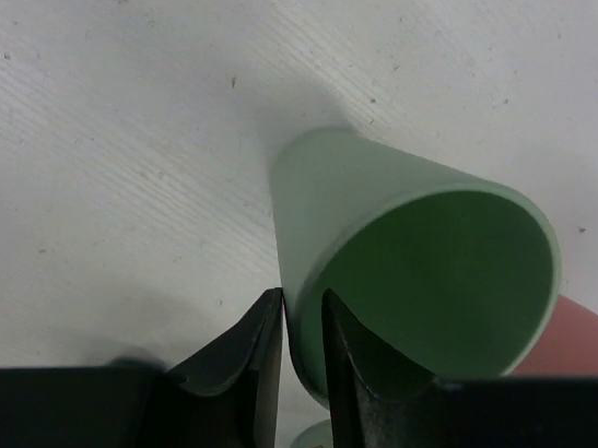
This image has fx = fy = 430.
point (483, 357) depth (from camera) = 14.8 centimeters
3D dist point (75, 127) to point (269, 267) = 12.7 centimeters
range to point (528, 239) = 14.2 centimeters
estimated depth of point (269, 267) = 26.0 centimeters
point (75, 127) depth beyond point (491, 225) = 5.4 centimeters
point (370, 316) depth from viewpoint = 18.5 centimeters
point (12, 188) z distance from camera = 21.6 centimeters
